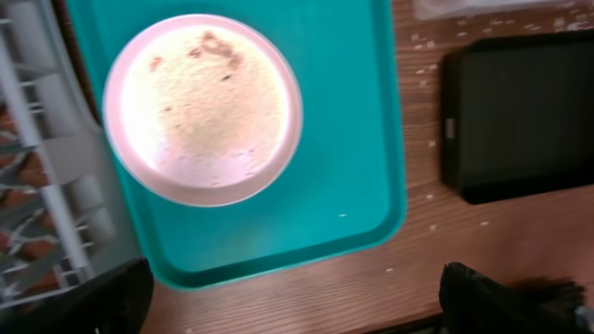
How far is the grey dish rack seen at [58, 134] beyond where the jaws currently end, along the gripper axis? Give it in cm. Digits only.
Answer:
15.2
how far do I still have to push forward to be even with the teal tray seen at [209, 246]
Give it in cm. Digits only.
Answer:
19.9
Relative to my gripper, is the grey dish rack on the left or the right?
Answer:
left
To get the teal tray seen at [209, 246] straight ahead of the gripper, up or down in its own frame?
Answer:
down
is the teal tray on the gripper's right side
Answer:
Nope.
